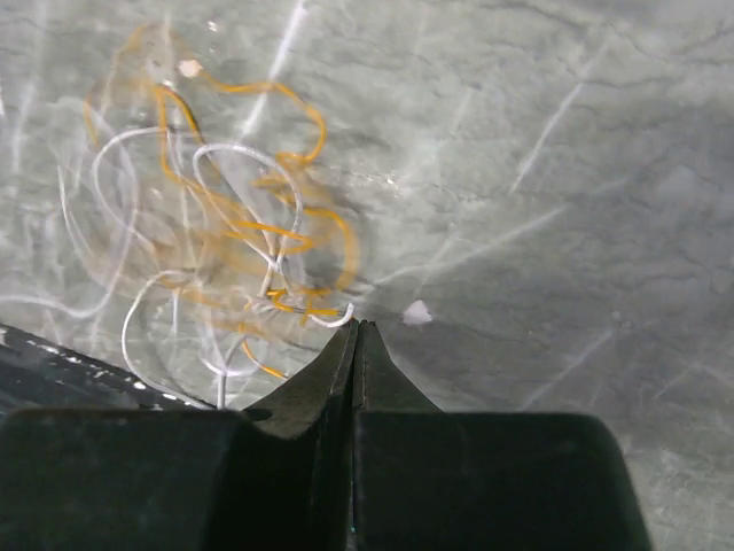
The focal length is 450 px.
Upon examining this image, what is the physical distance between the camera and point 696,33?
0.101 metres

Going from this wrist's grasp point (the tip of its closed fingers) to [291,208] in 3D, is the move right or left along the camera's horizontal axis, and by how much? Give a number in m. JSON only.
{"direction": "left", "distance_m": 0.022}

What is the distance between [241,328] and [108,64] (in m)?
0.102

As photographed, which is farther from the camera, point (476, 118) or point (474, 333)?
point (474, 333)

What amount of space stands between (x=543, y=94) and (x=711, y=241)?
0.190ft

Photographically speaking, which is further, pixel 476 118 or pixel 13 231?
pixel 13 231

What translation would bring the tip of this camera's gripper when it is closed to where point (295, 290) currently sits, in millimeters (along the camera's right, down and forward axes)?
(-23, -12, 11)

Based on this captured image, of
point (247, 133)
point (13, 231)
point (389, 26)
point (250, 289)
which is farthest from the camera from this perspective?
point (13, 231)

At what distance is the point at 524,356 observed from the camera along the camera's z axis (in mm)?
143

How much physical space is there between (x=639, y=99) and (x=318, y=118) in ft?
0.280

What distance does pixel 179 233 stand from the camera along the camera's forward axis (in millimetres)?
166

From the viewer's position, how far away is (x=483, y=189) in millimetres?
128

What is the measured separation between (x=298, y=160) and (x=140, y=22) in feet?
0.216

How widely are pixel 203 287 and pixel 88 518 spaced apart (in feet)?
0.496

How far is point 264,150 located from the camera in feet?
0.470

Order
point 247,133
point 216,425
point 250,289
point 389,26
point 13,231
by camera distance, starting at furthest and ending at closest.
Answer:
point 13,231 > point 250,289 > point 247,133 > point 389,26 > point 216,425

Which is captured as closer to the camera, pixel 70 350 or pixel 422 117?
pixel 422 117

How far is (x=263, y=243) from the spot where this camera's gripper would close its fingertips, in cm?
4.5

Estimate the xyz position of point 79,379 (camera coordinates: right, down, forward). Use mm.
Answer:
(-144, 51, 216)

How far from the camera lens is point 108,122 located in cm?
15.7

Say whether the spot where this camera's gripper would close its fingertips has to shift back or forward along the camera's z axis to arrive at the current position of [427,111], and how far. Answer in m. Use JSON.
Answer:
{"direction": "back", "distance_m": 0.025}

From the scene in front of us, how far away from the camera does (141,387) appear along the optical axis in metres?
0.205

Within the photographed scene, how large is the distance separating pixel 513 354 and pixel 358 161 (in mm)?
78

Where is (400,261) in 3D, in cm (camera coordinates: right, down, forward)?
(0.8, -0.4, 14.3)

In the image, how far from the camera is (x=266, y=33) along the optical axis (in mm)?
129

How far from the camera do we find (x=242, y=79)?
13.7 cm

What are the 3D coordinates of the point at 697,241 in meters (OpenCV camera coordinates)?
(0.084, -0.008, 0.116)
